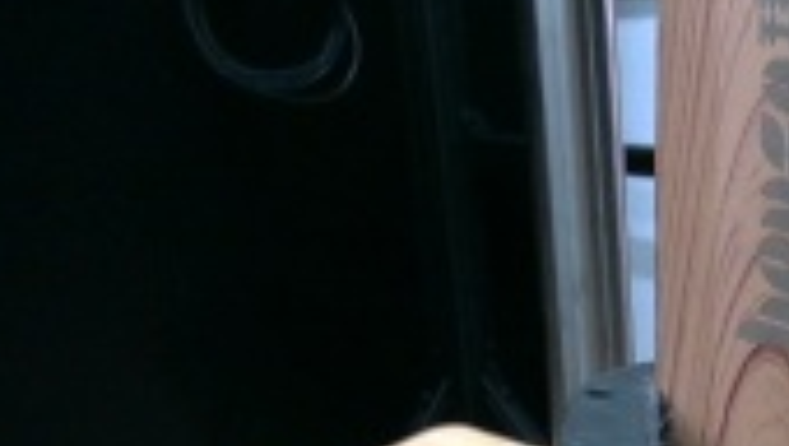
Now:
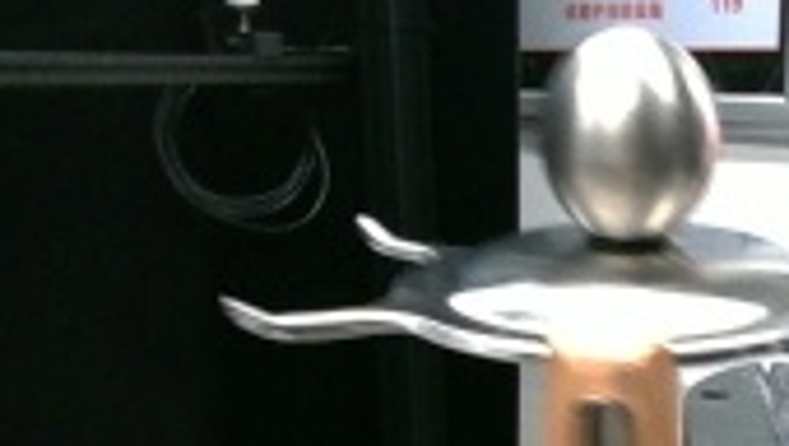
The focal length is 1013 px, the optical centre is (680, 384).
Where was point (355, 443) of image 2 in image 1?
[401, 323]
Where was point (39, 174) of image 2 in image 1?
[72, 45]
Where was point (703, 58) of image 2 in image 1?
out of view
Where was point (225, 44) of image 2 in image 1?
out of view
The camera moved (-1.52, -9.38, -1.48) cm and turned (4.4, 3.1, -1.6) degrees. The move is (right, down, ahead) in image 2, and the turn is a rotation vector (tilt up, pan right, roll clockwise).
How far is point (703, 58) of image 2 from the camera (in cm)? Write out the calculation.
Same point in image 1: out of view, so can't triangulate
Depth by eye ~ 156.2 cm
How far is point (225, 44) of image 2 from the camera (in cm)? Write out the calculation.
Same point in image 1: out of view, so can't triangulate
Depth by eye ~ 143.3 cm
